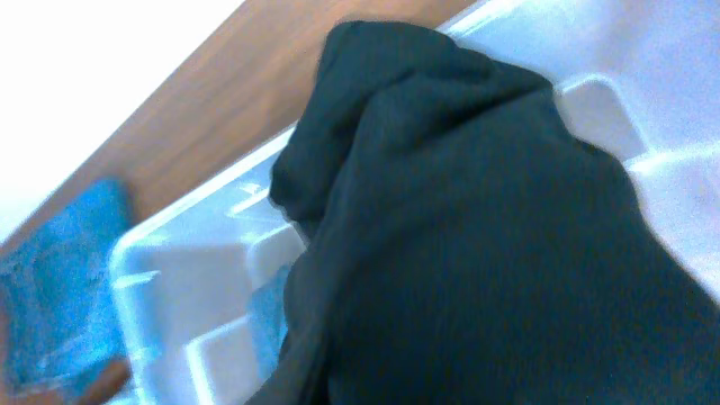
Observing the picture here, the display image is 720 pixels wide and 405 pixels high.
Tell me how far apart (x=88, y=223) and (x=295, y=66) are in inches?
13.66

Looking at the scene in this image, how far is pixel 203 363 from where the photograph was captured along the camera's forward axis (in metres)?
0.304

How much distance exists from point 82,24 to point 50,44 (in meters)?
0.042

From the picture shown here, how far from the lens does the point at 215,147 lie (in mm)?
427

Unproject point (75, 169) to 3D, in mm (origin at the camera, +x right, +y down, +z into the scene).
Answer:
(-439, -50, 566)

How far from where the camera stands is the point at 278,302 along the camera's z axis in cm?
31.8

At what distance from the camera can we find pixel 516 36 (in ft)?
0.681

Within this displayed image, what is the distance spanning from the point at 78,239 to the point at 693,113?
63.5 cm

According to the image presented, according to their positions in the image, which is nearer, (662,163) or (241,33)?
(662,163)

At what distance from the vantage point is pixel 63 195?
22.79 inches

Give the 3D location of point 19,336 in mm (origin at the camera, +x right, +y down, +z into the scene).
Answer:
(-476, 192, 512)

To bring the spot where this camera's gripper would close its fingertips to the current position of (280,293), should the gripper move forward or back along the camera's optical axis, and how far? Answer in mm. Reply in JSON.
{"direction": "forward", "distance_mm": 226}

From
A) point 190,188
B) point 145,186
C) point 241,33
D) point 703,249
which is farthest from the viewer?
point 145,186

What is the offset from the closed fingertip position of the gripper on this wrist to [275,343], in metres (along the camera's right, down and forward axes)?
(-0.070, 0.088, 0.218)

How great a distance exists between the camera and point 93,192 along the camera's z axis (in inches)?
19.23

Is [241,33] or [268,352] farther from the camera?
[241,33]

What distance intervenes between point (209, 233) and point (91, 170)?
0.359 metres

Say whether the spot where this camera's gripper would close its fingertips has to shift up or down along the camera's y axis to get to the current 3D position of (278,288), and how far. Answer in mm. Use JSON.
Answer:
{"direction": "down", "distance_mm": 42}

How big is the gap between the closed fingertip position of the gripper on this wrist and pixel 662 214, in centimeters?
24.7

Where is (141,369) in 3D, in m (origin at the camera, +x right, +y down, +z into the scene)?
(-0.162, 0.126, 0.271)

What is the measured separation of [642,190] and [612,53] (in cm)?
9.7

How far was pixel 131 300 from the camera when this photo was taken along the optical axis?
0.928 feet

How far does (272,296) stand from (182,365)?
8.7cm

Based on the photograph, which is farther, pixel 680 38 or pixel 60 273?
pixel 60 273

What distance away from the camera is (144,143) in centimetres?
48.9

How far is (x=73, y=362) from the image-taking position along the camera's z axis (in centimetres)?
45.0

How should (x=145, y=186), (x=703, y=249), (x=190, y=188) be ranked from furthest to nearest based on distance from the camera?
1. (x=145, y=186)
2. (x=190, y=188)
3. (x=703, y=249)
